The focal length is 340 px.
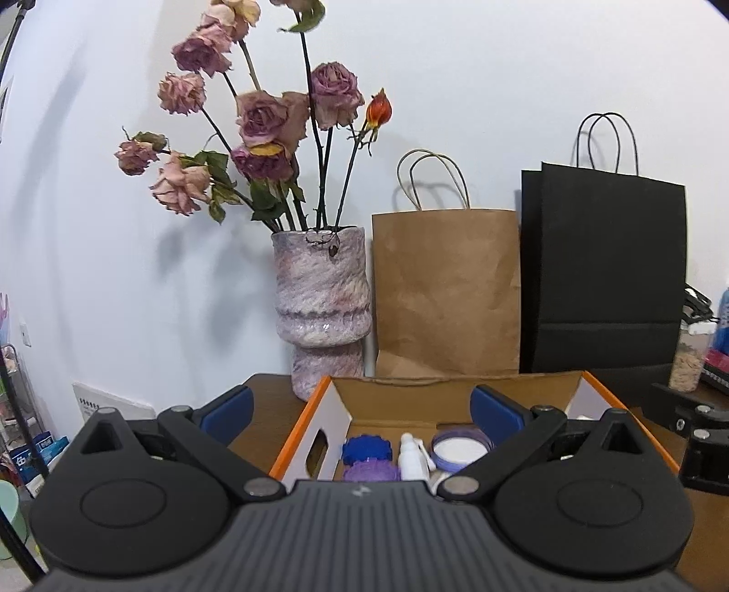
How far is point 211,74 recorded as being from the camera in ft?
0.92

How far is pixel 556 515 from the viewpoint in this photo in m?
0.04

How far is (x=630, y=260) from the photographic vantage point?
337mm

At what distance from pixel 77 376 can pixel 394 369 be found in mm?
983

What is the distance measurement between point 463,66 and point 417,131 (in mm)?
139

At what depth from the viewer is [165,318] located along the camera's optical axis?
0.62 metres

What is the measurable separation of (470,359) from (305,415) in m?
0.24

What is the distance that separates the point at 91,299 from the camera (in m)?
0.67

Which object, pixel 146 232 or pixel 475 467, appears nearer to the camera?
pixel 475 467

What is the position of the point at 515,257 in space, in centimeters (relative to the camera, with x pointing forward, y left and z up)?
(41.8, -20.4, 6.2)

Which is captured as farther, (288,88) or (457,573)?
(288,88)

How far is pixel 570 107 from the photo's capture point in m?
0.40

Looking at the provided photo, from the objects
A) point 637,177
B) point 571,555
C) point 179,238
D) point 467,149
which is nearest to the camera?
point 571,555

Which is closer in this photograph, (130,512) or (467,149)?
(130,512)

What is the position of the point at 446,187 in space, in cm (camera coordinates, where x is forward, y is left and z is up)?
(47.0, -12.3, 17.1)

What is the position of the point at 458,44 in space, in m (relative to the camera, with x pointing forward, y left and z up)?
(0.405, -0.150, 0.408)

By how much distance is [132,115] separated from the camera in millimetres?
531

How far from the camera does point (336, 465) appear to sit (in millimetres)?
321

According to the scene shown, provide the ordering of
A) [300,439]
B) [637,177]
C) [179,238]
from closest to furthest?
[300,439]
[637,177]
[179,238]

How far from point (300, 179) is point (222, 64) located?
245mm

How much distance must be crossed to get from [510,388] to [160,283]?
0.65 m

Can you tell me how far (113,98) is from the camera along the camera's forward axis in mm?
530

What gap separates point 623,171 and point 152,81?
0.92 metres
